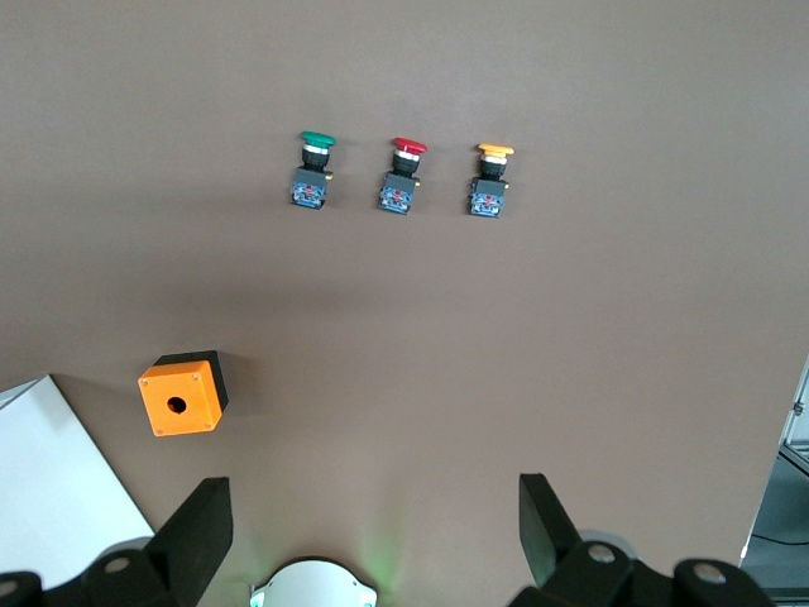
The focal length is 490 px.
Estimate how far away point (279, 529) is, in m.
0.70
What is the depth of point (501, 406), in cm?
65.9
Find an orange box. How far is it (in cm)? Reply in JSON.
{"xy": [183, 392], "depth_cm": 56.0}
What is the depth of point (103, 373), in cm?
61.1
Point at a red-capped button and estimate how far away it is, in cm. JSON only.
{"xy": [408, 146], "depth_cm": 51.8}
